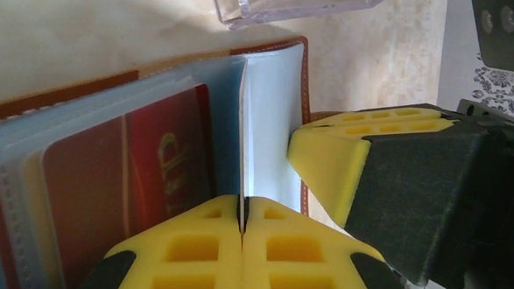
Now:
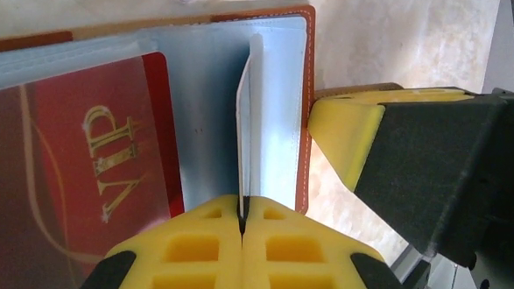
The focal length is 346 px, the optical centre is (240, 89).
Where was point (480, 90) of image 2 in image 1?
[435, 100]
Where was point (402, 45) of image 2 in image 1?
[378, 61]
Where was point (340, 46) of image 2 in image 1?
[335, 64]
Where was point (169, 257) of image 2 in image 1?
on the gripper
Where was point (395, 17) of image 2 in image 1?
[372, 38]
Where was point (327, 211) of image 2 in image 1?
hidden
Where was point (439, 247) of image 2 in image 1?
moved
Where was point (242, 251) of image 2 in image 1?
on the gripper
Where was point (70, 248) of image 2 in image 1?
hidden
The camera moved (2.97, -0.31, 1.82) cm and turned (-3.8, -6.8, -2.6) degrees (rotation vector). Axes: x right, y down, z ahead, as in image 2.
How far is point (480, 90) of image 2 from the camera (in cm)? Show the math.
Match in image 1: (435, 100)
Lens distortion: small
Without the rotation = (435, 100) rotated by (3.8, 6.8, 2.6) degrees = (493, 88)
Parallax in x = 493 − 480 = 13 px
Pixels from centre = 493 − 240 = 253 px
Depth = (focal length × move right − pixels from centre × move ahead) / parallax = (346 × 2.97 − 253 × 1.82) / 13 = (1027.62 − 460.46) / 13 = 567.16 / 13 = 43.6 cm
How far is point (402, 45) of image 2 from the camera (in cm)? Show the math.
Match in image 1: (378, 61)
Lens distortion: small
Without the rotation = (378, 61) rotated by (3.8, 6.8, 2.6) degrees = (431, 43)
Parallax in x = 431 − 402 = 29 px
Pixels from centre = 431 − 240 = 191 px
Depth = (focal length × move right − pixels from centre × move ahead) / parallax = (346 × 2.97 − 191 × 1.82) / 29 = (1027.62 − 347.62) / 29 = 680 / 29 = 23.4 cm
